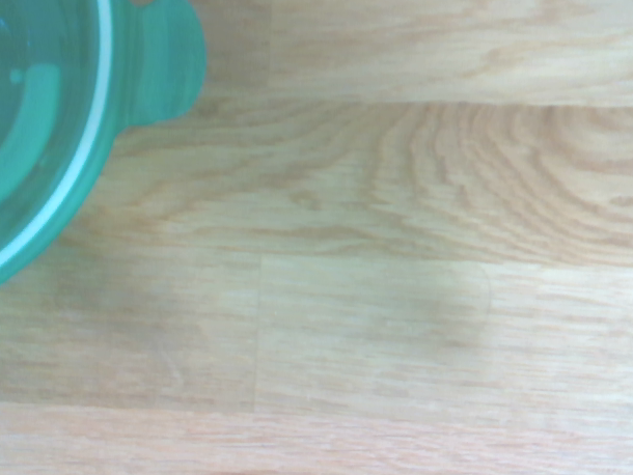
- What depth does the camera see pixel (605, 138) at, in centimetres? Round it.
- 19cm.
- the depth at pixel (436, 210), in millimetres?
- 195mm.
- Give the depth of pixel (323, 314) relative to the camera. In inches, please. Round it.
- 8in.
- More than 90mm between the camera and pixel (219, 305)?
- Yes.
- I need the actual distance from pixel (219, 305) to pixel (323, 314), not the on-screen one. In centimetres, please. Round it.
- 3cm.
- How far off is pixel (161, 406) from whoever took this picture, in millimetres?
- 199mm.
